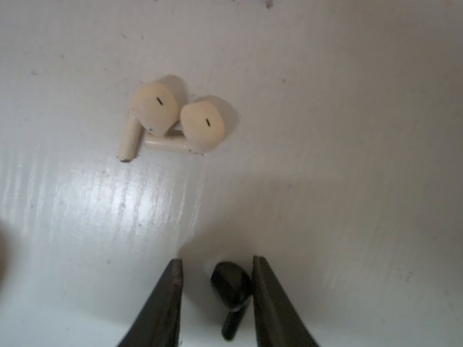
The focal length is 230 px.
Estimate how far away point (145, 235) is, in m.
0.096
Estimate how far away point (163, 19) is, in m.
0.086
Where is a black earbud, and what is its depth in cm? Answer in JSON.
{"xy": [230, 280], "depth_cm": 9.1}
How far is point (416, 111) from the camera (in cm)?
9.0
